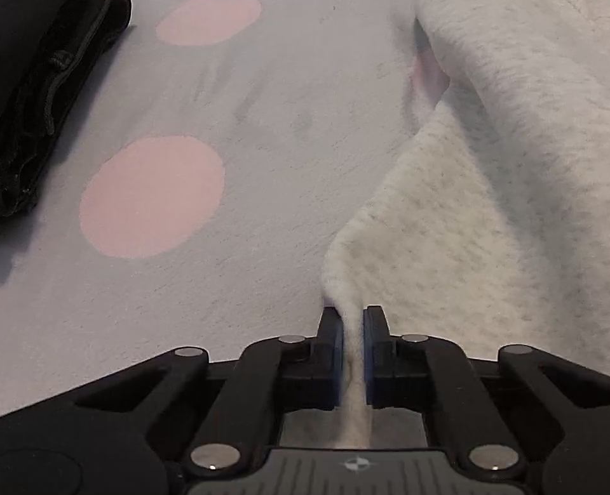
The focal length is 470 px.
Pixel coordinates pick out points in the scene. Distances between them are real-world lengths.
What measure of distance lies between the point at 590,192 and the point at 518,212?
0.106 ft

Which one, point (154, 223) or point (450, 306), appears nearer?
point (450, 306)

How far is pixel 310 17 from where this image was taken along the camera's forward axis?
10.84 inches

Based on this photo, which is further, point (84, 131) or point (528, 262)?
point (84, 131)

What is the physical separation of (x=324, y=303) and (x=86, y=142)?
0.532ft

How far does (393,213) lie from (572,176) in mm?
66

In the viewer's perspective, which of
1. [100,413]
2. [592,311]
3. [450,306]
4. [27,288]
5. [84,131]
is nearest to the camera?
[100,413]

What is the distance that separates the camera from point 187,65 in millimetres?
256

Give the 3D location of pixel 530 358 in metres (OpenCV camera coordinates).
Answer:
(0.047, 0.025, 0.092)

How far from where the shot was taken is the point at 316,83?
0.237 metres

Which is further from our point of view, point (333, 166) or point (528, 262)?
point (333, 166)

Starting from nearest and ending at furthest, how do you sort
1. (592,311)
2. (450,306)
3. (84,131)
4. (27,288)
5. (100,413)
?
(100,413) → (592,311) → (450,306) → (27,288) → (84,131)

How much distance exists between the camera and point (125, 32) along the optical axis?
0.288 meters

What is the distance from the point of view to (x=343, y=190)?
7.80 inches

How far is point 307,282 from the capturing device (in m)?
0.179

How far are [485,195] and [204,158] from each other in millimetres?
126

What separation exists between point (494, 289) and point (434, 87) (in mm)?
121

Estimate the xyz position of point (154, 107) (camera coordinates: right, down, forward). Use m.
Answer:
(-0.082, -0.073, 0.239)

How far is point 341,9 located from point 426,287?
20.5cm

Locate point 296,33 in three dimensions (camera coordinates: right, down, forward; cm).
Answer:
(-0.7, -12.8, 26.6)

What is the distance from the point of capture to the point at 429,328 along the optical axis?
6.05 inches

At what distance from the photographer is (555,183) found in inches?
5.85

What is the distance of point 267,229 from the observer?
0.631 ft
